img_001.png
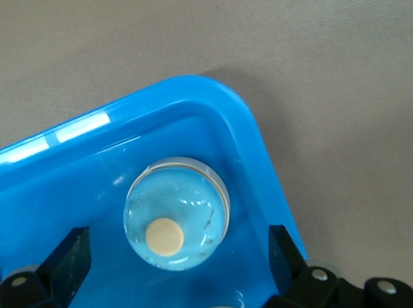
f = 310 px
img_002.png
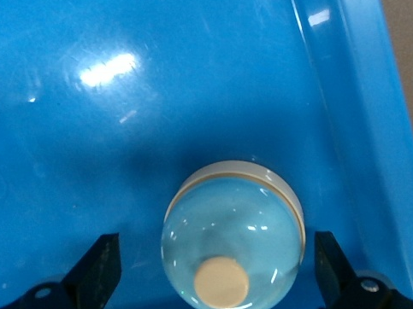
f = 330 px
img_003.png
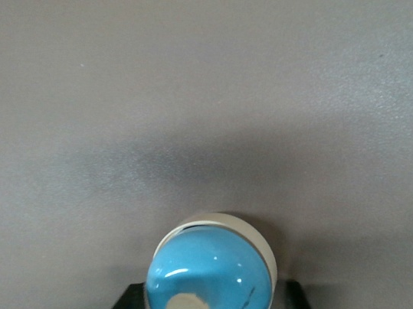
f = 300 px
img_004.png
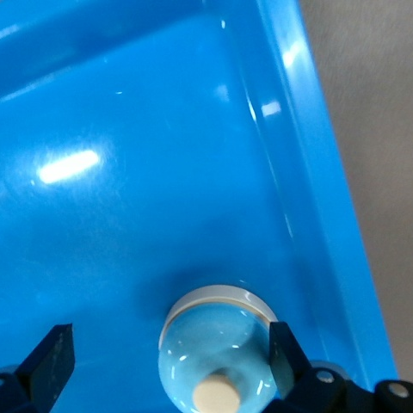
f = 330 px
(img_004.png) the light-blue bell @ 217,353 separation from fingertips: 3 cm
